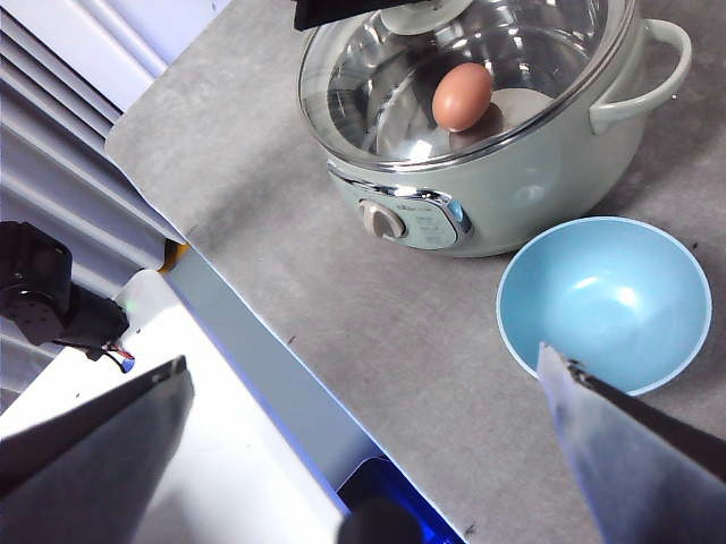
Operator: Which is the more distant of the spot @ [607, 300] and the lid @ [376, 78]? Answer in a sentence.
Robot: Ranking the spot @ [607, 300] and the lid @ [376, 78] by depth, the farther comes out as the lid.
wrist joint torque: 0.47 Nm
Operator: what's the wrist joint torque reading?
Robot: The wrist joint torque reads 0.47 Nm.
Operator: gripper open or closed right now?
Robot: Open, jaws wide apart.
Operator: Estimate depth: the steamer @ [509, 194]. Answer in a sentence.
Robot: The camera sees the steamer @ [509, 194] at a depth of 328 millimeters.
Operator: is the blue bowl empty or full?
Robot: It's empty.
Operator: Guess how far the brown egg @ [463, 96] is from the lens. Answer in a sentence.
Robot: Along the camera's viewing axis, the brown egg @ [463, 96] is 396 millimeters out.
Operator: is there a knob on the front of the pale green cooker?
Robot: Yes, there is.
